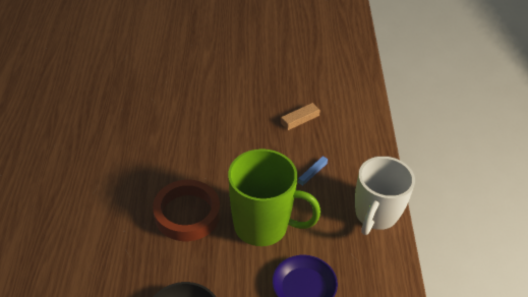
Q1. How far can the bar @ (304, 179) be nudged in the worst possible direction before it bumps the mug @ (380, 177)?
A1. 82 mm

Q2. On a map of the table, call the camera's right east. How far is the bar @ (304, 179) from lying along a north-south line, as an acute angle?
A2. 39°

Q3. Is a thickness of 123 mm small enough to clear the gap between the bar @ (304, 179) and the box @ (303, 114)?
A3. No

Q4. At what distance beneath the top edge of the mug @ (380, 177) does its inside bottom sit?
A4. 77 mm

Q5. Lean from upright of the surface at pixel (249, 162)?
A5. 1°

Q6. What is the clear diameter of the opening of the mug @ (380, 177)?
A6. 71 mm

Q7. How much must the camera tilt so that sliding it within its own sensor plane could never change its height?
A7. 44°

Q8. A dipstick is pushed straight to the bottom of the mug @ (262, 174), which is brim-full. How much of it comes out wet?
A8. 112 mm

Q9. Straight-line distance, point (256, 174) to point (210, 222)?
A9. 97 mm

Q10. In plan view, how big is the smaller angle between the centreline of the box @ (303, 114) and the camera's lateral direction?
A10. 34°

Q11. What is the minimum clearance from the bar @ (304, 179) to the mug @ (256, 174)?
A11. 62 mm

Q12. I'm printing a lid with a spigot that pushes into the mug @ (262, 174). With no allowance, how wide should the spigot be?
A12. 87 mm

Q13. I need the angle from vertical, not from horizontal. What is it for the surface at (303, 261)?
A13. 44°

